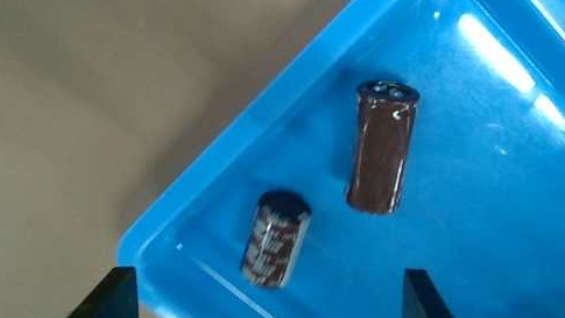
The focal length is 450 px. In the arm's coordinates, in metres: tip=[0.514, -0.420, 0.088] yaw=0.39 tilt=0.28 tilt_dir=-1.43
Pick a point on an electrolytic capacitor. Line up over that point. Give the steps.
Electrolytic capacitor: at (283, 213)
Where the gripper would land: (291, 176)
Offset right in the picture ≈ -0.002 m
Offset up in the picture ≈ -0.010 m
Picture right, in the arm's axes = (cos(yaw), sin(yaw)) = (cos(0.39), sin(0.39)) = (0.925, 0.380)
Picture up, in the arm's axes = (-sin(yaw), cos(yaw)) = (-0.380, 0.925)
Move = offset right × picture right + offset up × picture up = -0.002 × (0.925, 0.380) + (-0.010) × (-0.380, 0.925) = (0.002, -0.010) m
Goal = tip + move = (0.514, -0.420) + (0.002, -0.010) = (0.516, -0.430) m
Distance to move = √(0.002² + (-0.010)²) = 0.010 m
Lined up before the move (within 0.02 m)? 0.010 < 0.02, so yes
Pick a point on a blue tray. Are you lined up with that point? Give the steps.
Blue tray: at (536, 170)
Where the gripper would land: (291, 176)
Offset right in the picture ≈ 0.130 m
Offset up in the picture ≈ 0.007 m
Picture right, in the arm's axes = (cos(yaw), sin(yaw)) = (cos(0.39), sin(0.39)) = (0.925, 0.380)
Picture up, in the arm's axes = (-sin(yaw), cos(yaw)) = (-0.380, 0.925)
Move = offset right × picture right + offset up × picture up = 0.130 × (0.925, 0.380) + 0.007 × (-0.380, 0.925) = (0.118, 0.056) m
Goal = tip + move = (0.514, -0.420) + (0.118, 0.056) = (0.632, -0.364) m
Distance to move = √(0.118² + 0.056²) = 0.131 m
Lined up (within 0.02 m)? 0.131 ≥ 0.02, so no
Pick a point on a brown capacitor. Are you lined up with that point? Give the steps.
Brown capacitor: at (386, 103)
Where the gripper would land: (291, 176)
Offset right in the picture ≈ 0.045 m
Offset up in the picture ≈ 0.053 m
Picture right, in the arm's axes = (cos(yaw), sin(yaw)) = (cos(0.39), sin(0.39)) = (0.925, 0.380)
Picture up, in the arm's axes = (-sin(yaw), cos(yaw)) = (-0.380, 0.925)
Move = offset right × picture right + offset up × picture up = 0.045 × (0.925, 0.380) + 0.053 × (-0.380, 0.925) = (0.021, 0.066) m
Goal = tip + move = (0.514, -0.420) + (0.021, 0.066) = (0.535, -0.354) m
Distance to move = √(0.021² + 0.066²) = 0.069 m
Lined up (within 0.02 m)? 0.069 ≥ 0.02, so no
